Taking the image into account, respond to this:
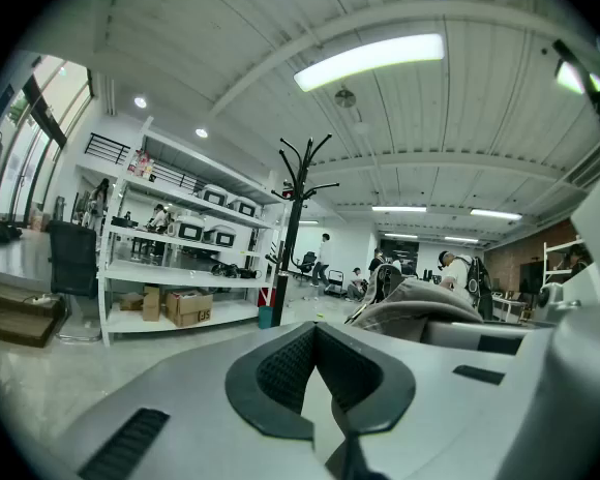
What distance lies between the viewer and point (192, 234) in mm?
1450

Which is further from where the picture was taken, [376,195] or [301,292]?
[301,292]

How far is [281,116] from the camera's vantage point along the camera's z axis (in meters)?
1.830

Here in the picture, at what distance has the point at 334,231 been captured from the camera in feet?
17.741

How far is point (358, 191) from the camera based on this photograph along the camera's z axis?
3.521m

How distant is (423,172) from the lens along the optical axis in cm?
213.6

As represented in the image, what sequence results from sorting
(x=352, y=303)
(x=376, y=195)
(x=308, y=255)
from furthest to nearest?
(x=308, y=255) > (x=352, y=303) > (x=376, y=195)

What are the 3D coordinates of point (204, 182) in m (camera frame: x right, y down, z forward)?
(-1.277, -0.771, 1.862)

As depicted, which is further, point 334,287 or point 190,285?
point 334,287

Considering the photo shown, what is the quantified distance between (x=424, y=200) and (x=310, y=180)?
2742 millimetres

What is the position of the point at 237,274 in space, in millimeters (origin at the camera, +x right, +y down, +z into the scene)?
(-868, 473, 2055)

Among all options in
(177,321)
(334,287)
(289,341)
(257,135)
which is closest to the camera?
(289,341)

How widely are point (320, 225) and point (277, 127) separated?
3957mm

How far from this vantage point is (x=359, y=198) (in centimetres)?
385.2

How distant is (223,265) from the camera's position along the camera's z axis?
2.105 meters

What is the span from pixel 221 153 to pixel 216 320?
2.808 meters

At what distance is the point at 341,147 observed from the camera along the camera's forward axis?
7.333 ft

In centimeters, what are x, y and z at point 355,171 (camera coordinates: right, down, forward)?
(103.4, -131.8, 272.6)

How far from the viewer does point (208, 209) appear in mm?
1688

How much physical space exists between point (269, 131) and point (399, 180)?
8.271ft

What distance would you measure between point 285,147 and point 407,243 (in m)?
5.197

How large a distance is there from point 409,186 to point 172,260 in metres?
4.970

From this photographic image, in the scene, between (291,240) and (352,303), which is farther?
(352,303)
